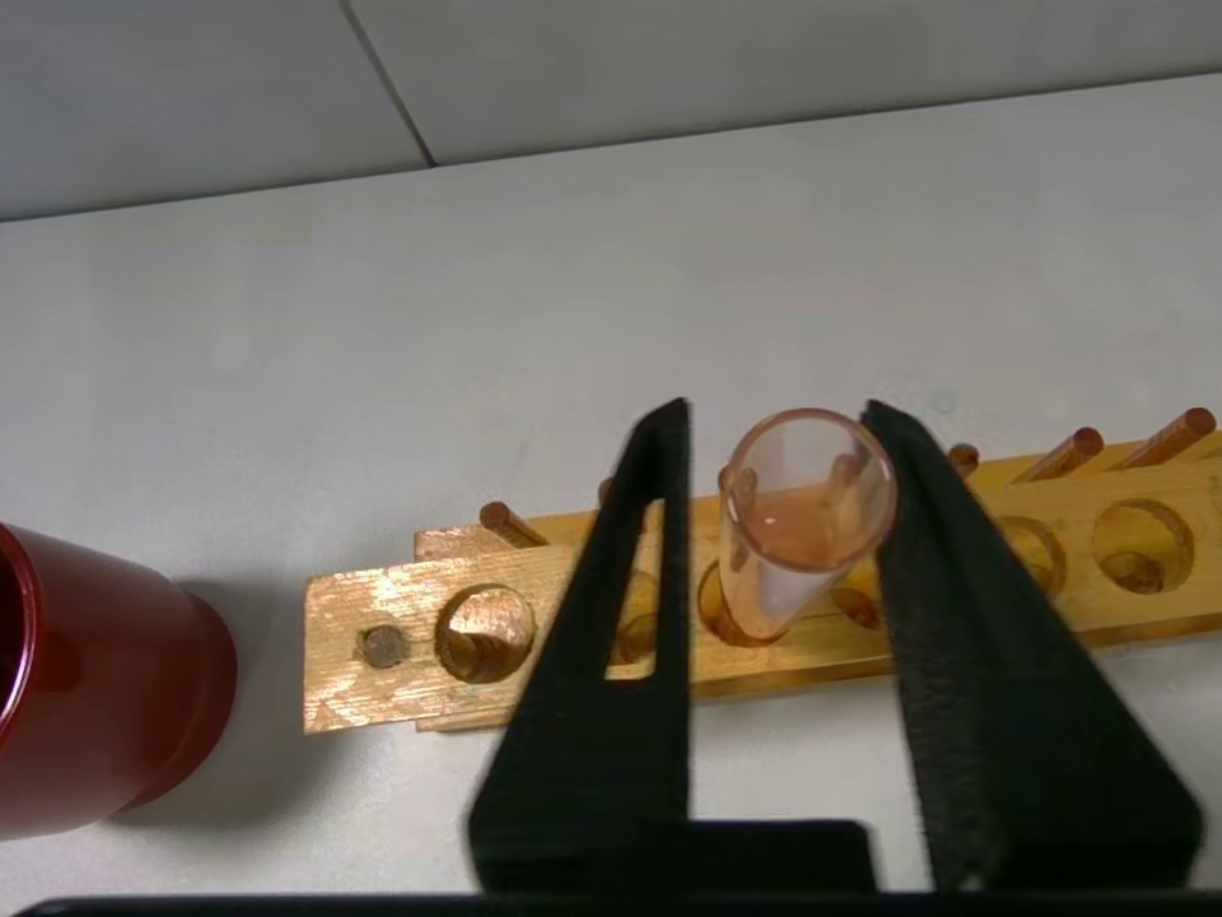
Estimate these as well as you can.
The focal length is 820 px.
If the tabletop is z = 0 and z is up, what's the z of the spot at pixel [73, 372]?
0 mm
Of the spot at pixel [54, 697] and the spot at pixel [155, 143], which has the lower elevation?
the spot at pixel [155, 143]
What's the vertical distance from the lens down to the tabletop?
276 mm
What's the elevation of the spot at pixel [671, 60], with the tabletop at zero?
39 mm
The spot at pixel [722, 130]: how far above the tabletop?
0 mm
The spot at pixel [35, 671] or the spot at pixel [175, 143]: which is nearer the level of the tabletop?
the spot at pixel [175, 143]
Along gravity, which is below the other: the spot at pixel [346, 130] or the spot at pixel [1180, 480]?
the spot at pixel [346, 130]
